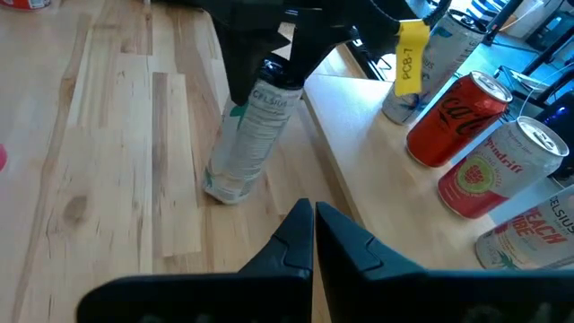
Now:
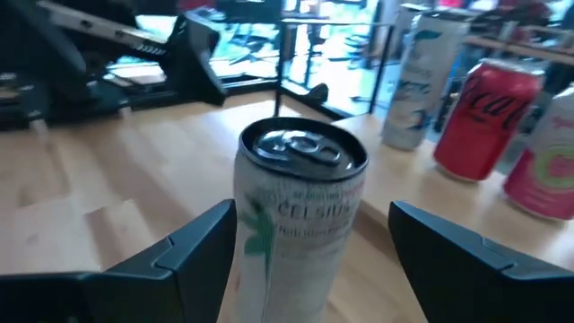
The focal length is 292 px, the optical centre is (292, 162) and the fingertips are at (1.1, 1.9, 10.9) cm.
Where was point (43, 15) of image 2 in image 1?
out of view
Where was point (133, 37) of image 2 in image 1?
out of view
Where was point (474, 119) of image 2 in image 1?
[440, 116]
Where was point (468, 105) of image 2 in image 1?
[441, 103]
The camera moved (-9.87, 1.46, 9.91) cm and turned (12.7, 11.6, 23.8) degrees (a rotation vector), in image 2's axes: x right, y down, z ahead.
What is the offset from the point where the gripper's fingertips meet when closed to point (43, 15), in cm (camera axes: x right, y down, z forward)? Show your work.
Same point in image 1: out of view, so can't triangulate
Estimated depth: about 12.7 cm
Right of the camera: about -11.0 cm
Down from the camera: about -6.5 cm
From the fingertips = (right, down, depth) - fingertips = (-11.0, -6.5, 12.7) - (1.1, 1.9, 10.9) = (-12.1, -8.4, 1.8) cm
Between the fingers? no
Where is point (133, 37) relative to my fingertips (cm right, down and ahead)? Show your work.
Same point in image 1: out of view, so can't triangulate
Estimated depth: about 20.2 cm
Right of the camera: about -11.2 cm
Down from the camera: about -8.8 cm
From the fingertips = (right, down, depth) - fingertips = (-11.2, -8.8, 20.2) - (1.1, 1.9, 10.9) = (-12.3, -10.7, 9.3) cm
Between the fingers? no
